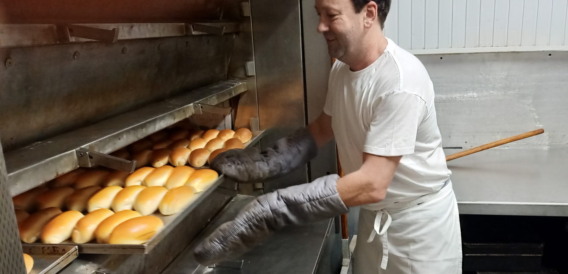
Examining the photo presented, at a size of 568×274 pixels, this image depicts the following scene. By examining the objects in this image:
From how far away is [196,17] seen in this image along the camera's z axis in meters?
1.67

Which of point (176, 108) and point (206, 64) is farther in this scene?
point (206, 64)

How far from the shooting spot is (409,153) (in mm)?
1248

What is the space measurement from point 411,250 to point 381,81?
2.20ft

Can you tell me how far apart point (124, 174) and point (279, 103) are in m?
0.84

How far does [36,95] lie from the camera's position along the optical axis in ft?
3.15

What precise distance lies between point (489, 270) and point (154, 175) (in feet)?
5.97

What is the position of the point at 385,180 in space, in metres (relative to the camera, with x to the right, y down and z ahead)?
(0.31, 0.13, 1.24)

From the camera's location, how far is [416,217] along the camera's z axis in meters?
1.52

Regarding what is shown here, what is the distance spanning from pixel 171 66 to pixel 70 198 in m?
0.59

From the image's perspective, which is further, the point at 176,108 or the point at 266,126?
the point at 266,126

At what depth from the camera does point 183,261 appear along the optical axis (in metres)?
1.57

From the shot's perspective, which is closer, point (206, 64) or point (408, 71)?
point (408, 71)

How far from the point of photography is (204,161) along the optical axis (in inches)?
59.9

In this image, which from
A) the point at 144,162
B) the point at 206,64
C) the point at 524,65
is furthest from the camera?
the point at 524,65

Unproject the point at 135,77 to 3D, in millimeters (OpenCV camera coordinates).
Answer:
(-479, -192, 1318)

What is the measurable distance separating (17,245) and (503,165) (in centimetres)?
231

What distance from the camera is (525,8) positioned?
2246 millimetres

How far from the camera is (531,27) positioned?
226 cm

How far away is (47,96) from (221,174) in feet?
1.94

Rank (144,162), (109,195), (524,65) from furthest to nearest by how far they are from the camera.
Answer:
(524,65) > (144,162) > (109,195)

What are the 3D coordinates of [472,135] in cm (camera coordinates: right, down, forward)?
(114, -1, 247)

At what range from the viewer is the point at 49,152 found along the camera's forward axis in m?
0.88
